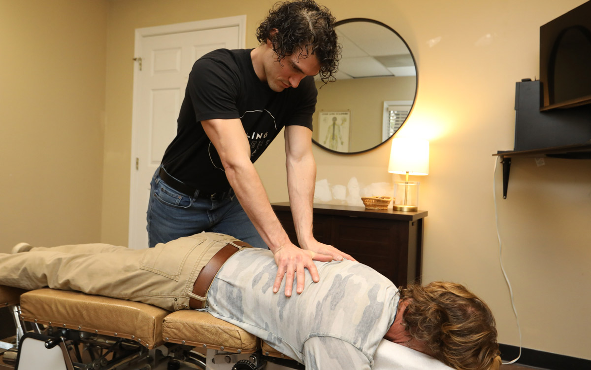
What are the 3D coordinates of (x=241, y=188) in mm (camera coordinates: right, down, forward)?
(-160, 10, 1277)

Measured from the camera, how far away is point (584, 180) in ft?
7.67

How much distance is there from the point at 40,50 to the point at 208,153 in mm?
2452

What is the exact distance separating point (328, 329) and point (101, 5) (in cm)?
370

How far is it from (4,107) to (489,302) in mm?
3382

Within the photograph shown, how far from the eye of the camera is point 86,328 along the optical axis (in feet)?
4.18

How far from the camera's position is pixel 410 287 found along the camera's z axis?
3.81 ft

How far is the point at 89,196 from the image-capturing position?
365 cm

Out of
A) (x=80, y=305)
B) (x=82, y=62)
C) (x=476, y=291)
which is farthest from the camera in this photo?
(x=82, y=62)

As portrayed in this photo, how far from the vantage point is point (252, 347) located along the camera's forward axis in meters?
1.16

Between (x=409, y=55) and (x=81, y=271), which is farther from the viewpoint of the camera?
(x=409, y=55)

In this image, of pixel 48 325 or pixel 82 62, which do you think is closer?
pixel 48 325

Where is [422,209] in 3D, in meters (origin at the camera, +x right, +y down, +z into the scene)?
(0.80, 0.16, 2.71)

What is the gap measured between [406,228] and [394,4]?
1.50 metres

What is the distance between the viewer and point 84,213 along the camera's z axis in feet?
11.9

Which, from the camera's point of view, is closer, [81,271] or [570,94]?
[81,271]

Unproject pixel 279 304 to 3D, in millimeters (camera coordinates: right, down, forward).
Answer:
(-42, 309, 1117)

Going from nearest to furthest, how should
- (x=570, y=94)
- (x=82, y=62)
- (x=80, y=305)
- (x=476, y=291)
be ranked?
(x=80, y=305) < (x=570, y=94) < (x=476, y=291) < (x=82, y=62)

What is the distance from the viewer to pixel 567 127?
2.32 meters

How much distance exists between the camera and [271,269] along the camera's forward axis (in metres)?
1.19

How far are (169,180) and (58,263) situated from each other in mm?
442

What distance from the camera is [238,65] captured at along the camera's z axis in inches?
55.7

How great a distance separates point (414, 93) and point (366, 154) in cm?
49
